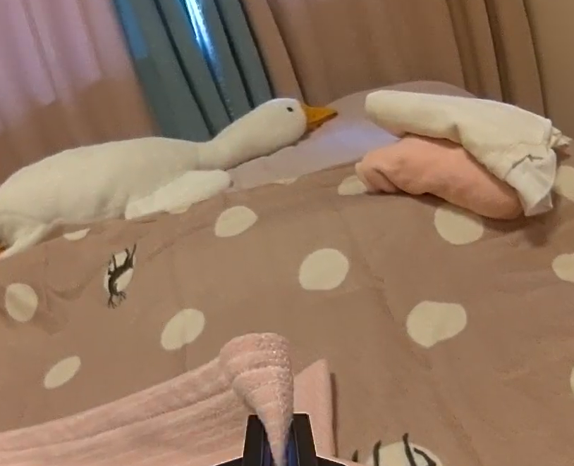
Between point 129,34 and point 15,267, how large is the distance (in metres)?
0.95

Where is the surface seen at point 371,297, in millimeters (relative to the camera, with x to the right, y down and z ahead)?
(99, 73, 496)

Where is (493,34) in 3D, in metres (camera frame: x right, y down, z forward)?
(0.679, -0.701, 1.245)

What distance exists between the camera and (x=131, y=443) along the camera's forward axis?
5.79 inches

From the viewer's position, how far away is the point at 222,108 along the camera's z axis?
1.34 m

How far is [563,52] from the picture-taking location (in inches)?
44.42

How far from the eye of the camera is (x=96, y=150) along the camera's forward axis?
843mm

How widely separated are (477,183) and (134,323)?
506mm

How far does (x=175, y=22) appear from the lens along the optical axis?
1232mm

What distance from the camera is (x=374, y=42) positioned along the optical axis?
1269 millimetres

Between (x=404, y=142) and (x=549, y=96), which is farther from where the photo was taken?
(x=549, y=96)

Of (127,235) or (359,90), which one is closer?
(127,235)

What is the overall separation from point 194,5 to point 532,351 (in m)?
1.30

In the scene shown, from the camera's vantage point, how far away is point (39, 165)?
0.81 metres

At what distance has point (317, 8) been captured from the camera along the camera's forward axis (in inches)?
48.34

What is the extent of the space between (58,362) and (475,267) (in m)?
0.60

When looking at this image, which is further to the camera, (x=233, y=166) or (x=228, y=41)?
(x=228, y=41)

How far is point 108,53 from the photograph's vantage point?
4.231 feet

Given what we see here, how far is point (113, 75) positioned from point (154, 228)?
87.9cm

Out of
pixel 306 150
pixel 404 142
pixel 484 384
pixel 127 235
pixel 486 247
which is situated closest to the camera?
pixel 484 384

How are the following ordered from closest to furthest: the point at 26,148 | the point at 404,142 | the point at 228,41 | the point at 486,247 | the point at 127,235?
the point at 486,247 → the point at 404,142 → the point at 127,235 → the point at 228,41 → the point at 26,148

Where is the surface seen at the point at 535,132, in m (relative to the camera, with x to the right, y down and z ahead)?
(0.332, -0.151, 0.514)

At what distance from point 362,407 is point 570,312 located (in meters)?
0.24
